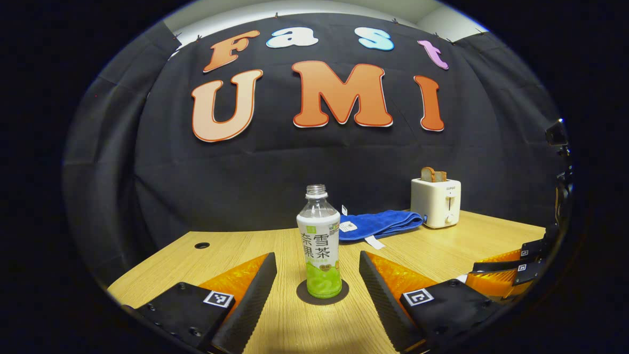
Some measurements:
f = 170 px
Which is further off, the spot at x=450, y=126 or the spot at x=415, y=281?
The spot at x=450, y=126.
Does the spot at x=250, y=286 or the spot at x=453, y=139 sit farther from the camera?
The spot at x=453, y=139.
Guess how far the spot at x=461, y=175 is from the lens.
587 mm.
I'd like to know the distance between the spot at x=229, y=288 and the spot at x=250, y=286.
14 mm.
the depth at the spot at x=229, y=288?
75 mm.
How far from the camera would you say the spot at x=231, y=293 is?
69 mm.
For the log: distance between the spot at x=453, y=139 and the spot at x=415, y=281?
835 mm.
